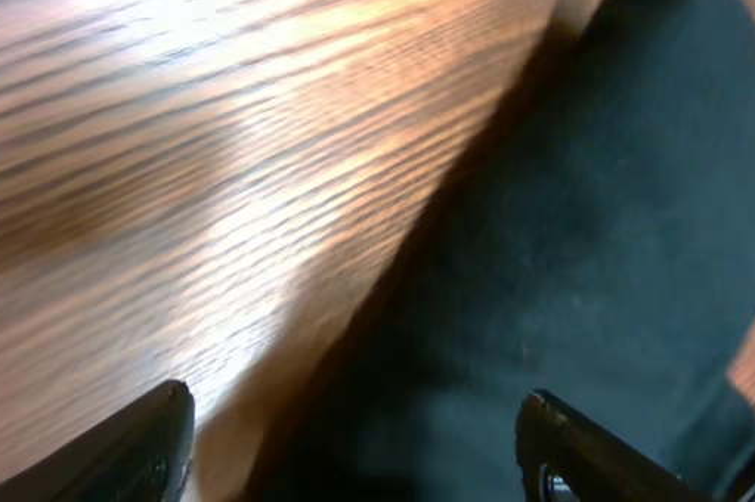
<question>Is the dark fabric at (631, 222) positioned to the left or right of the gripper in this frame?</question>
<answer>right</answer>
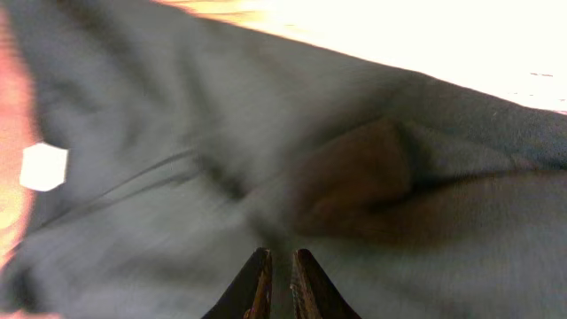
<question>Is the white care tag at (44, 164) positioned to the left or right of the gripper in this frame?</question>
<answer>left</answer>
